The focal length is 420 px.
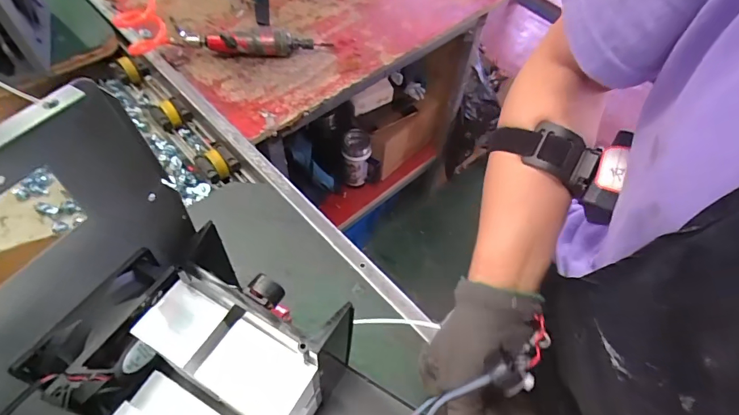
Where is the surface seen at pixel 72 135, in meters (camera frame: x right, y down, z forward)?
(-0.180, -0.044, 0.254)

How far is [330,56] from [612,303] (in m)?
0.683

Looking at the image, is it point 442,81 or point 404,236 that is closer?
point 442,81

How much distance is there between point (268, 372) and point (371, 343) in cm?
17.6

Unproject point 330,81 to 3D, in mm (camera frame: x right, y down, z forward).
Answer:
(-72, -229, 761)

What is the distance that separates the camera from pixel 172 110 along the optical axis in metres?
0.690

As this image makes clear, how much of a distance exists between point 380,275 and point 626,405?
0.990 ft

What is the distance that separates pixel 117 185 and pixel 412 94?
3.412ft

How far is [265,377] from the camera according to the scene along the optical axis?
0.305 metres

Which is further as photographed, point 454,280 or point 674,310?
point 454,280

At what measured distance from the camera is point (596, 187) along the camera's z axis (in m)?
0.306

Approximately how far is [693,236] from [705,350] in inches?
2.29

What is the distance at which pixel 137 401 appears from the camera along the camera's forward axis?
1.138 feet

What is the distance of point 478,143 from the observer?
1364 millimetres

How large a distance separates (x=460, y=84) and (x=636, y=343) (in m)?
1.042

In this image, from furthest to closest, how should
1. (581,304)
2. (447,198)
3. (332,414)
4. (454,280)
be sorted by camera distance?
1. (447,198)
2. (454,280)
3. (332,414)
4. (581,304)

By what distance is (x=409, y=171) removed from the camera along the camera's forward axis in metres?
1.339

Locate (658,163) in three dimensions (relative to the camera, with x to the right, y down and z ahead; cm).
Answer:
(14.8, -2.2, 21.4)

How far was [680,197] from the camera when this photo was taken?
195mm

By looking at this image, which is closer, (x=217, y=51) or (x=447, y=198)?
(x=217, y=51)

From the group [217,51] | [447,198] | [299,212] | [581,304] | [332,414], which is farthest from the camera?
[447,198]

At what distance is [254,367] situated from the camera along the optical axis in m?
0.307

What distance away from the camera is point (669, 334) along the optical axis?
0.215 m
